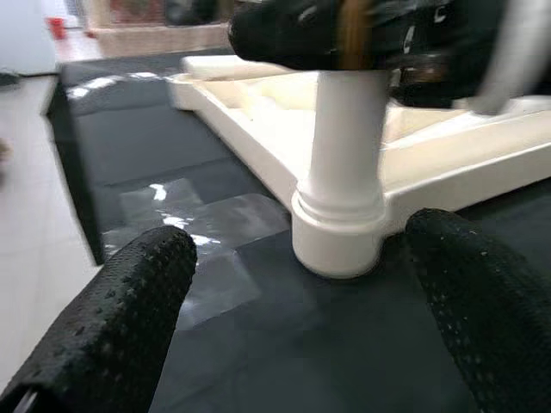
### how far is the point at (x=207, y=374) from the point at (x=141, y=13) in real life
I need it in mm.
1302 mm

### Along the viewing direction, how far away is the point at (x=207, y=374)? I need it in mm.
156 mm

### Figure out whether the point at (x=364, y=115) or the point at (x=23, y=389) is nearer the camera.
the point at (x=23, y=389)

